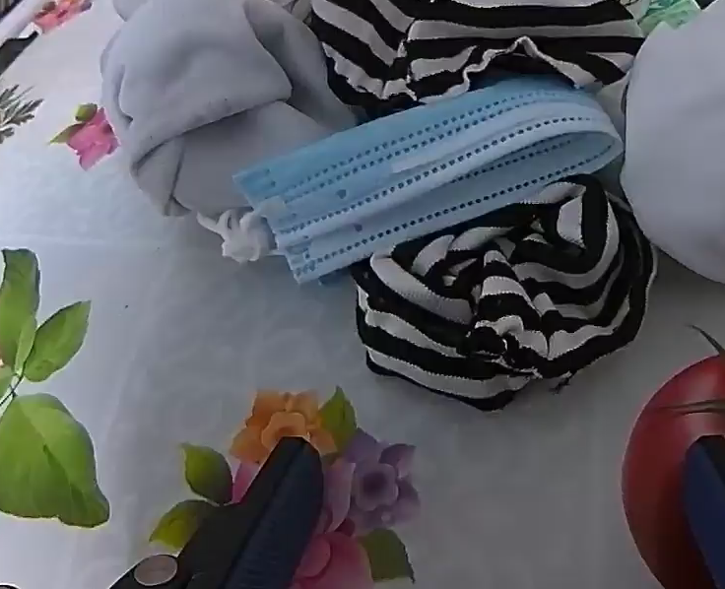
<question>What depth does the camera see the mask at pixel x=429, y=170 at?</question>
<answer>125 millimeters</answer>
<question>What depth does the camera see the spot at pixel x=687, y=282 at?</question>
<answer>136 millimeters</answer>
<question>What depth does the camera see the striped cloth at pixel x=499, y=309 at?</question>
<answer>115 millimeters</answer>
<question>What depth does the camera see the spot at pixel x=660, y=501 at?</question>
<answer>108 millimeters</answer>
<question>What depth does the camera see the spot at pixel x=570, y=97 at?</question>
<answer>123 millimeters</answer>
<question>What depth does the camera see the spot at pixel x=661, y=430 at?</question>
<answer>116 millimeters</answer>
